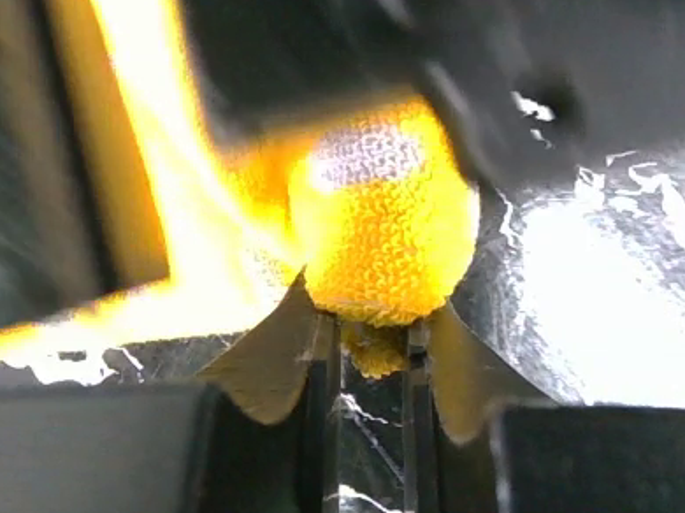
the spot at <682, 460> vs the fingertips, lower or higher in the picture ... lower
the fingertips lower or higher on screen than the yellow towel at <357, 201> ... lower
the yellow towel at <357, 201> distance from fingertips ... 0.05 metres
